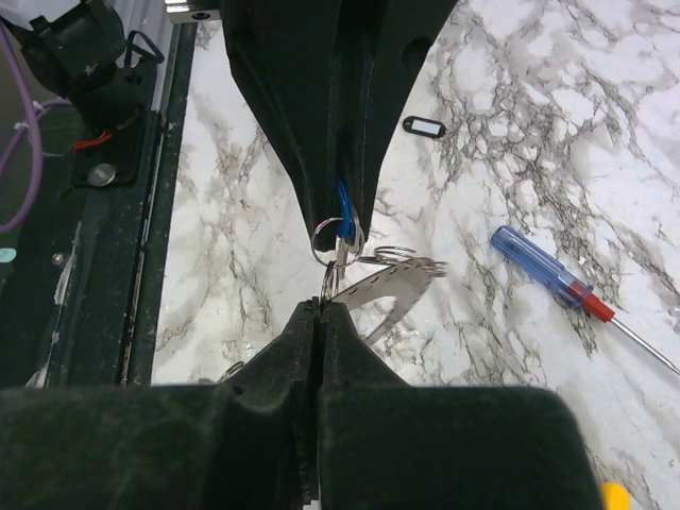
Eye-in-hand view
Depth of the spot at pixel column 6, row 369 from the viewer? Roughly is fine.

36 cm

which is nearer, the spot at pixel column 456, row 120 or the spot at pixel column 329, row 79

The spot at pixel column 329, row 79

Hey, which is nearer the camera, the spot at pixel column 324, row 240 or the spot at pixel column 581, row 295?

The spot at pixel column 324, row 240

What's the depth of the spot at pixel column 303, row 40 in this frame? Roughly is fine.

9 cm

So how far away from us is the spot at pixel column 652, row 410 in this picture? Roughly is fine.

33 cm

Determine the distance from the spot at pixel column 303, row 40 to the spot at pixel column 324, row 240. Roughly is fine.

7 cm

